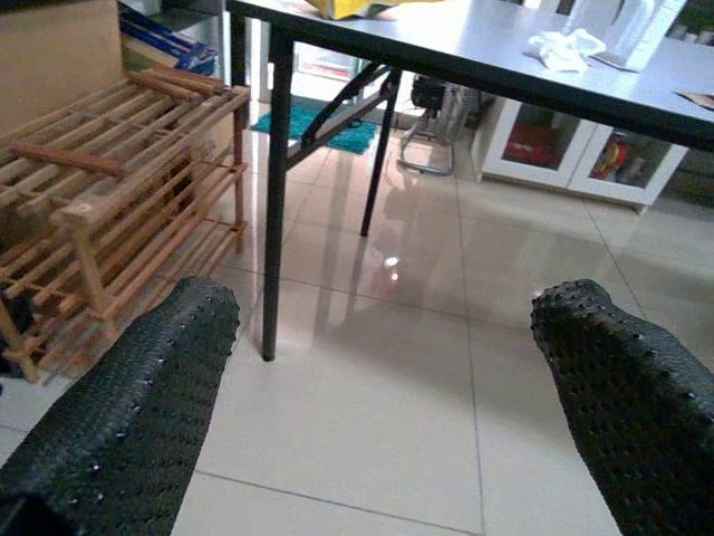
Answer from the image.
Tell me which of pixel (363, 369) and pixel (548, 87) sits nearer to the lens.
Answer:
pixel (548, 87)
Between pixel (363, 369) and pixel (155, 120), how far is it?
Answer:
670 mm
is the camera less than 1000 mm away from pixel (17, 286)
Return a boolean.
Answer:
true
